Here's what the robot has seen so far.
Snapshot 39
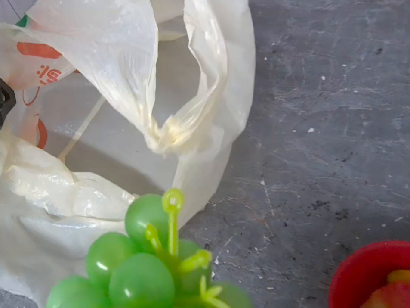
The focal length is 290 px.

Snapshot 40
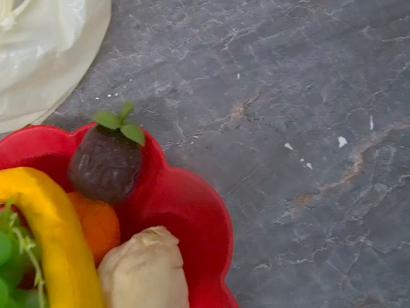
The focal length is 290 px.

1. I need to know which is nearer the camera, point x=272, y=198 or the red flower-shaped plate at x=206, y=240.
The red flower-shaped plate at x=206, y=240
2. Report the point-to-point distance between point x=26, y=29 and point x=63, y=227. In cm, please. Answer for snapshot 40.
15.8 centimetres
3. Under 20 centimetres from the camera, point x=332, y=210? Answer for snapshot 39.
No
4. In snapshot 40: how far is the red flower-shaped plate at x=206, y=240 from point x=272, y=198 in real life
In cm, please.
8.5 centimetres
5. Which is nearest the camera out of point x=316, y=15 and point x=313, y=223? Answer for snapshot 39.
Point x=313, y=223
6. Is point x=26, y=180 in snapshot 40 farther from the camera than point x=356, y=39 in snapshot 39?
No
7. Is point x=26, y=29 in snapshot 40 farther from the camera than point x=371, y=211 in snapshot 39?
No
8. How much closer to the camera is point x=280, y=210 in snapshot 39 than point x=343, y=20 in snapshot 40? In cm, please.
5.0 centimetres
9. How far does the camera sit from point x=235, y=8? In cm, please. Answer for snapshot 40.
36.5 centimetres
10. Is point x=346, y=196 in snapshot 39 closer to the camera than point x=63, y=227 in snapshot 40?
No
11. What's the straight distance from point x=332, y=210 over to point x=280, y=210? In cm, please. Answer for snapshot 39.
4.7 centimetres
